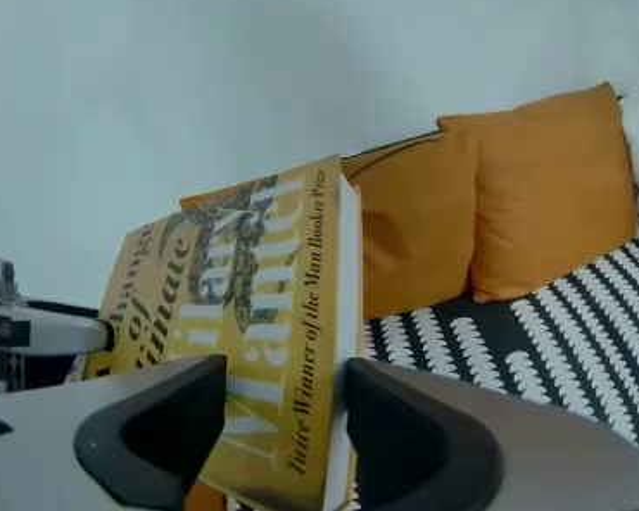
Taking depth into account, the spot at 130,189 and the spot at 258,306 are 71.2 centimetres apart.
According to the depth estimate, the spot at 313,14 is 39.5 centimetres from the camera.
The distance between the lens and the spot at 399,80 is 48.5 centimetres.
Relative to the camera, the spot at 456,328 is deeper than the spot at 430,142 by 6.9 centimetres.
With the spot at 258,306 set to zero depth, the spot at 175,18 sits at 25.6 centimetres.
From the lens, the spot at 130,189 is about 58.6 centimetres away.
